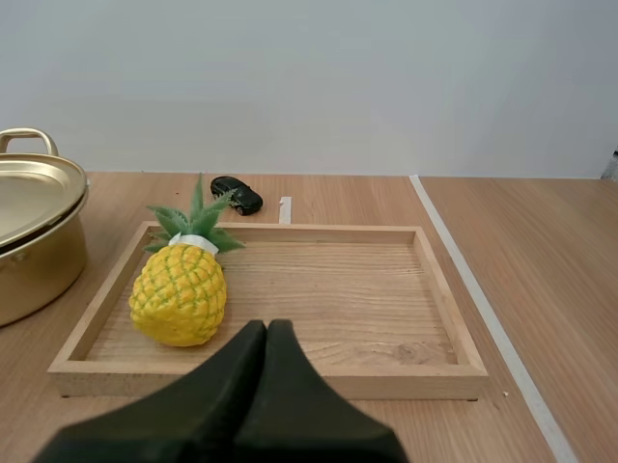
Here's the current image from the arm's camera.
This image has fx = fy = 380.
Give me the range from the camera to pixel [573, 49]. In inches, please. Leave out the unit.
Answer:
16.1
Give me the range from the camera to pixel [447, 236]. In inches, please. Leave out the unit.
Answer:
15.1
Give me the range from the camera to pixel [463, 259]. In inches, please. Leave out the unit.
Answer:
14.0
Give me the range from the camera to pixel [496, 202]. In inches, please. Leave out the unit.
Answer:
17.6
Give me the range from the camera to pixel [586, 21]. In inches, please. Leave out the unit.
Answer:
15.5
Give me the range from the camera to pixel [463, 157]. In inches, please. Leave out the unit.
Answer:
19.1
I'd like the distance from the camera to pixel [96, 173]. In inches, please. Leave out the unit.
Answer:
18.9
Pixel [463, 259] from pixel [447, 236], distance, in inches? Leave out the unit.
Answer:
1.4
